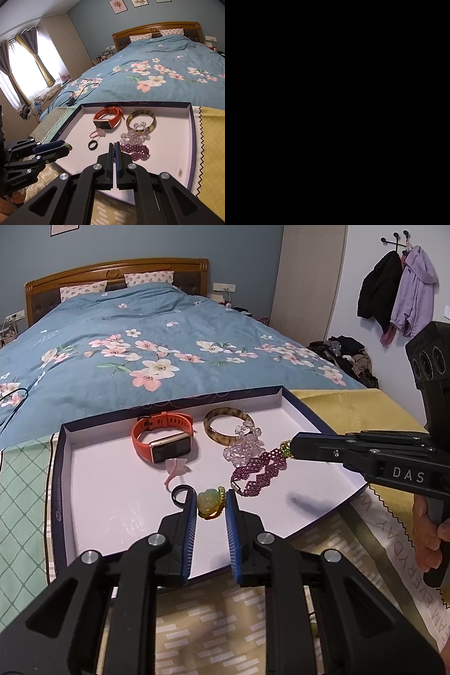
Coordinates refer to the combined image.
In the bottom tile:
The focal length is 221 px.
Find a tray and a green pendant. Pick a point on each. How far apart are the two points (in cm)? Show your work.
Tray: at (93, 481), depth ≈ 19.5 cm
Green pendant: at (207, 503), depth ≈ 12.4 cm
Gap across the image ≈ 11.4 cm
Depth gap = 19.5 - 12.4 = 7.1 cm
Total distance = √(gap across the image² + depth gap²) = √(11.4² + 7.1²) = 13.4 cm
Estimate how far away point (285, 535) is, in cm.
17.2
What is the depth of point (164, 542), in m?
0.079
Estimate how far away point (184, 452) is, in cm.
22.4
